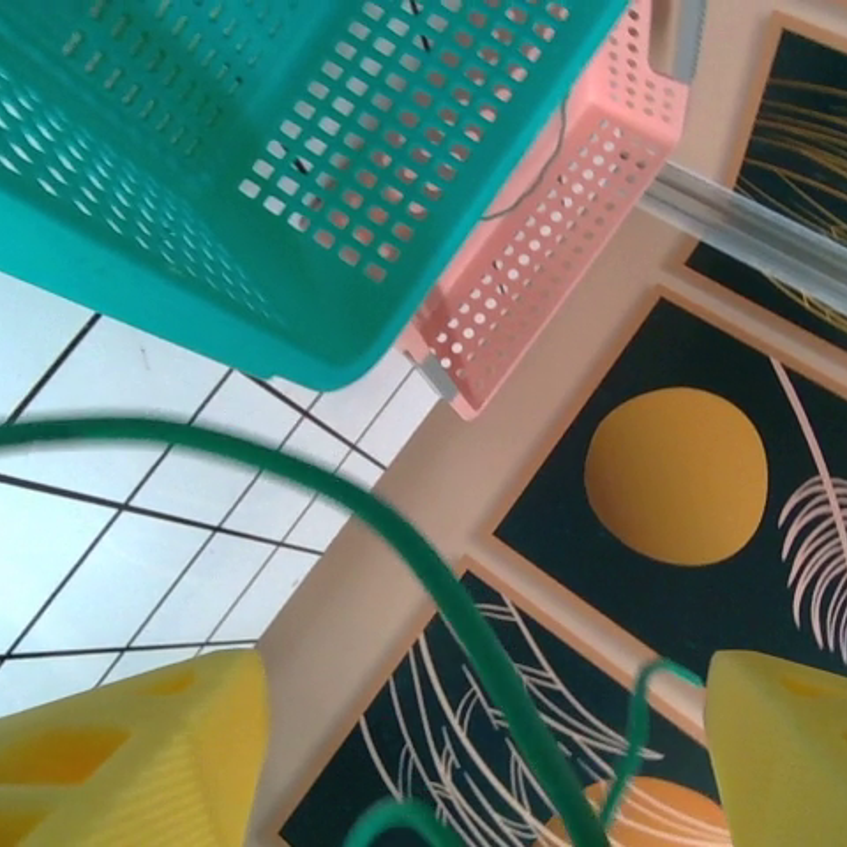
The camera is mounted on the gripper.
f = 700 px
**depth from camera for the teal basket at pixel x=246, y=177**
30.3 centimetres

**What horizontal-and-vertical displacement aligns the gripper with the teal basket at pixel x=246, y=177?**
Left by 10.3 centimetres; up by 3.5 centimetres

